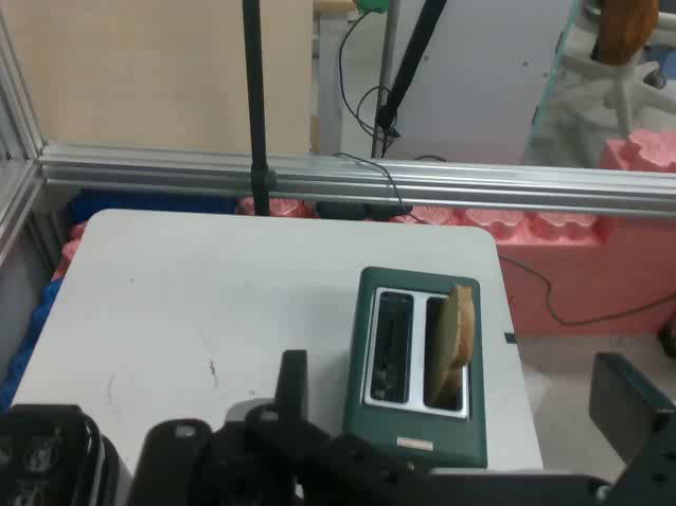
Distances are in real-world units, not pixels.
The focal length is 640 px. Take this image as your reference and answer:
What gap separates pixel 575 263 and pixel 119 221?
45.41 inches

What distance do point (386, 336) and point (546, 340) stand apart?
1266 millimetres

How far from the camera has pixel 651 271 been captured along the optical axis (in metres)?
1.658

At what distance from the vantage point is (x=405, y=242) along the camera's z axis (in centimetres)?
92.5

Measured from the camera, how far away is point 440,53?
151.8cm

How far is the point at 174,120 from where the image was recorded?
119.5 centimetres

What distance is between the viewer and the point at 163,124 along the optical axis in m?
1.199

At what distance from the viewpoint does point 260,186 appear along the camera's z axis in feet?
3.359

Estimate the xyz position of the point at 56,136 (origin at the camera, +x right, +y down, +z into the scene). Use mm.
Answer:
(-525, -219, 1208)

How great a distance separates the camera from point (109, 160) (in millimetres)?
1061

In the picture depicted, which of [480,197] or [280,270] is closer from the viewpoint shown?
[280,270]

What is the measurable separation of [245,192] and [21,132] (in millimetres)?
351

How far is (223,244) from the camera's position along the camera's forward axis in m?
0.909

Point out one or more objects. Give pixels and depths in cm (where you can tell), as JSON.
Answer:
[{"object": "black pole", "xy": [252, 105]}, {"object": "dark green toaster", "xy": [422, 369], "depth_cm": 59.1}, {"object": "aluminium rail", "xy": [316, 179], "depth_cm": 105.6}]

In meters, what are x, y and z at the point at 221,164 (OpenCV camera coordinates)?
(-0.194, -0.148, 1.074)

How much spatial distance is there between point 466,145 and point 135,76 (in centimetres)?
90.8

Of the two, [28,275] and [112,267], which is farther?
[28,275]
